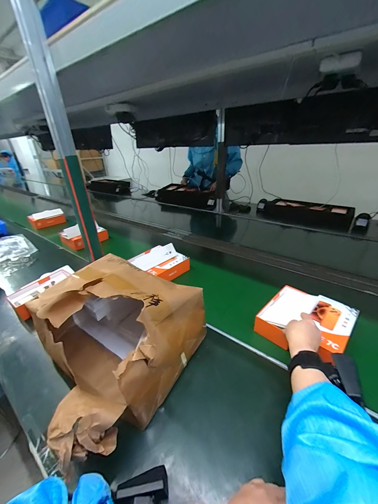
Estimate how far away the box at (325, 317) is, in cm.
53.0
